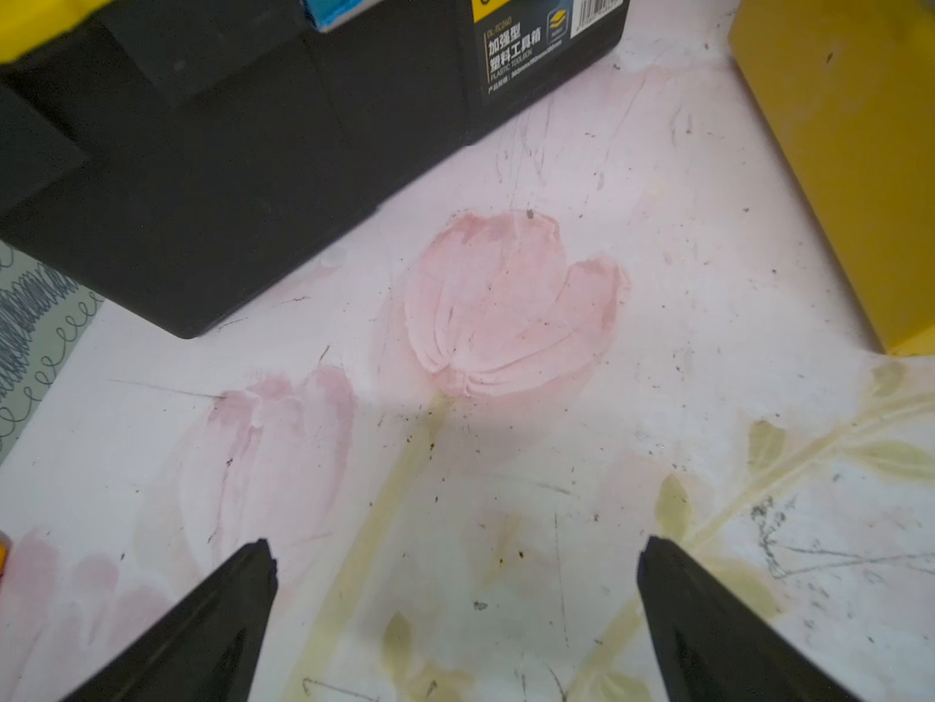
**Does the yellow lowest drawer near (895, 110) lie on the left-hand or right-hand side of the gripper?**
right

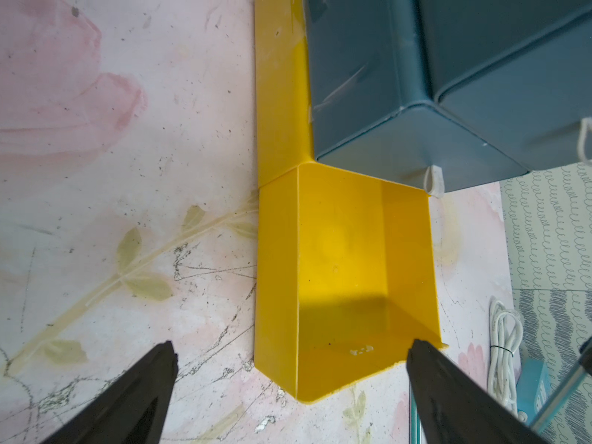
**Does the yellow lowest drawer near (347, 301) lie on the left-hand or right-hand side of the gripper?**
right

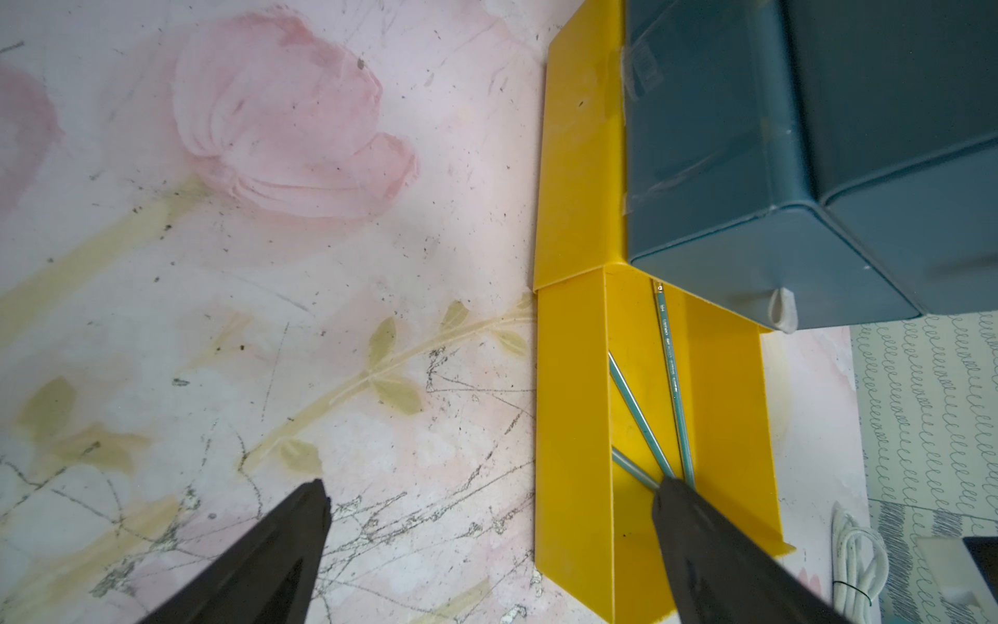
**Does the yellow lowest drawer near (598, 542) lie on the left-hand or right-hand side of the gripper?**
right

